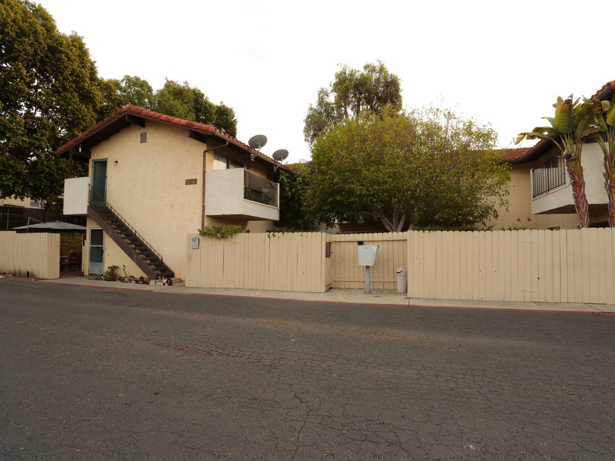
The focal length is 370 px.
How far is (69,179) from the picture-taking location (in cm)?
1636

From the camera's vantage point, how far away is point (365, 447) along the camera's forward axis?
2.75m

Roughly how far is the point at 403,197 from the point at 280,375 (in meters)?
12.5

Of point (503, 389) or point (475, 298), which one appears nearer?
point (503, 389)

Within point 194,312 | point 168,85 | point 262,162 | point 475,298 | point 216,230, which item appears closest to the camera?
point 194,312

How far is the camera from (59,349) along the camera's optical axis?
5.32 metres

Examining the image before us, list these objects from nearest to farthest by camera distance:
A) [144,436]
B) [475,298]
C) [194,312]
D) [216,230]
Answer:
1. [144,436]
2. [194,312]
3. [475,298]
4. [216,230]

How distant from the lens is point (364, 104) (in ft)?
89.6

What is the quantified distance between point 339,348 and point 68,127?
21914mm

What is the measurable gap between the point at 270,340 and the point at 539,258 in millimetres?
7830

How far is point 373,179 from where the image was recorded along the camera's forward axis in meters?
15.1

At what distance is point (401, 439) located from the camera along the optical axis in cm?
285

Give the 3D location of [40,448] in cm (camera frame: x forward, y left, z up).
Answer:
(276, 198, -161)

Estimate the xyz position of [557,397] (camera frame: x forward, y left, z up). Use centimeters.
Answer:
(363, -247, -164)

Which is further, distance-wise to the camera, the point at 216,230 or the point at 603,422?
the point at 216,230

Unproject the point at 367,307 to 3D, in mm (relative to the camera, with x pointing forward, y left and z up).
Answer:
(9440, -1528, -1949)

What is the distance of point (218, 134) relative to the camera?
14296mm

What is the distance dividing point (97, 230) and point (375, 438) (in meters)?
17.2

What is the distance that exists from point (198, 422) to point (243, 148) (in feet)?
44.9

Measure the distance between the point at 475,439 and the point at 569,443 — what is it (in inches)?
27.1

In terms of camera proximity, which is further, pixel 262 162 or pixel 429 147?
pixel 262 162

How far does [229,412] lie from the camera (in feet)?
10.9

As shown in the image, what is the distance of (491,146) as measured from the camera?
617 inches
